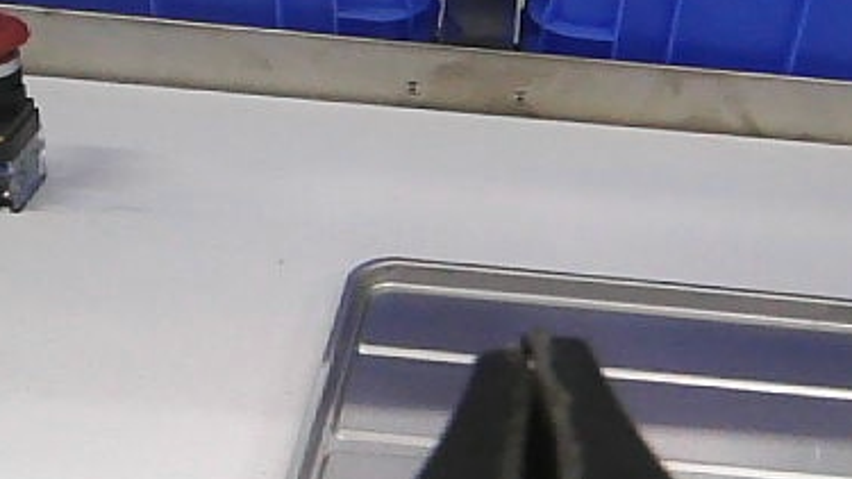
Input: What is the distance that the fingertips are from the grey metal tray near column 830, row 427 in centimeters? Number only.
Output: 30.5
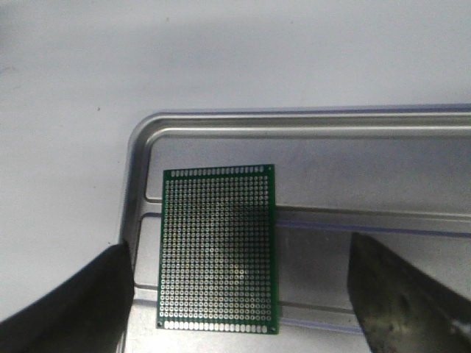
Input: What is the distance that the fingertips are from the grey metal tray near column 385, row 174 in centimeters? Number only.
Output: 9.6
